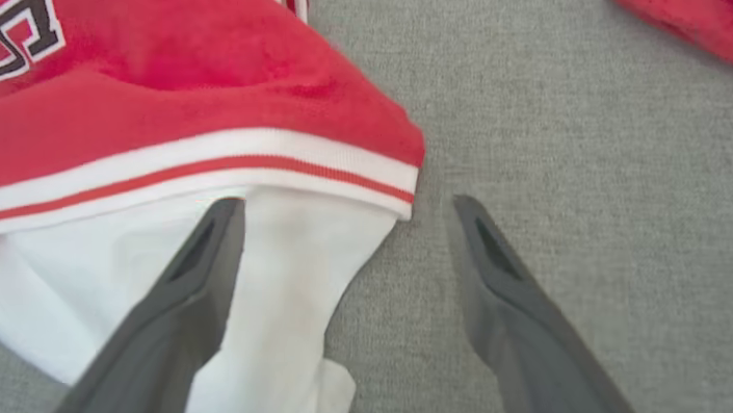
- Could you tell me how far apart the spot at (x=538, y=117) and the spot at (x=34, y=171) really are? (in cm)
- 16.1cm
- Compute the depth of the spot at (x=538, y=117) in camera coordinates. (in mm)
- 174mm
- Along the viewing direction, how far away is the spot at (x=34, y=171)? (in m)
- 0.149m
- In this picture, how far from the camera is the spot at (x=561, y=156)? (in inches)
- 6.6in
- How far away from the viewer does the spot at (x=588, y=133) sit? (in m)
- 0.169m
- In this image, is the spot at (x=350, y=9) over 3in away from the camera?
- Yes
